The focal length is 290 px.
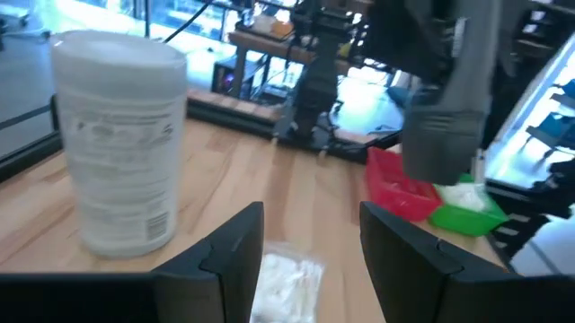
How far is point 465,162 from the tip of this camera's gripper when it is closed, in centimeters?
10.1

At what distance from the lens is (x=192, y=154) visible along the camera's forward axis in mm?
525

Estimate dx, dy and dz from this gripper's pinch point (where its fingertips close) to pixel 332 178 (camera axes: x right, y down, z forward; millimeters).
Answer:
(75, 8, 464)

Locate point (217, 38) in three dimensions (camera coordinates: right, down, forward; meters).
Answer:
(-1.004, -1.774, 4.070)

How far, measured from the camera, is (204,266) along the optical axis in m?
0.060

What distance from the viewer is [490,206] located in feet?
1.660

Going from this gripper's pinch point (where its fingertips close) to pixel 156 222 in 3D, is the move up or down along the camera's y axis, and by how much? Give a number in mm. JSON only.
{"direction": "down", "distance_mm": 43}

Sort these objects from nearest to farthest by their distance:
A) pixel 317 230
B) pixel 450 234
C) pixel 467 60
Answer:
pixel 467 60
pixel 317 230
pixel 450 234

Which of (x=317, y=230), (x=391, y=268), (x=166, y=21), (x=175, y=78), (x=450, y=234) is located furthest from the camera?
(x=166, y=21)

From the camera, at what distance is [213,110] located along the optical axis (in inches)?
26.55

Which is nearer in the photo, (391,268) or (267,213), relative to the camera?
(391,268)

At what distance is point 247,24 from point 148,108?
6.335 feet

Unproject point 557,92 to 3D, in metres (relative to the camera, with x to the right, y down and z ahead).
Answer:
(3.333, -0.888, 3.577)

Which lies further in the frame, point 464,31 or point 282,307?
point 282,307

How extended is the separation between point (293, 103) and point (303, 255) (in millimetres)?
339

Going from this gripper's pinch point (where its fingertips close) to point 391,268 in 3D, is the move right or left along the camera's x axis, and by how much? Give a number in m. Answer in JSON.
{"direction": "right", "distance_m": 0.018}

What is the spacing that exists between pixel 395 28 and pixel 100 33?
0.820ft

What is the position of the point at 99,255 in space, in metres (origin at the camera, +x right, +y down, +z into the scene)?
(-0.205, 0.099, 0.311)

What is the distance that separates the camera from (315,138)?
0.646 metres

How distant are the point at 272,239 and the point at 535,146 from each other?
4502mm

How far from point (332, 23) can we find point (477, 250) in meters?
0.472

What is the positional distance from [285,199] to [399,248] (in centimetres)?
40.6

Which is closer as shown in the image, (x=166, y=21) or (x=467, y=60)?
(x=467, y=60)

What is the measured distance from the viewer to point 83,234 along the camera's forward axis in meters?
0.304

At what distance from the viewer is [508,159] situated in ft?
11.025

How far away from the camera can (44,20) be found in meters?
3.663

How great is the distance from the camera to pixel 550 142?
3484 millimetres
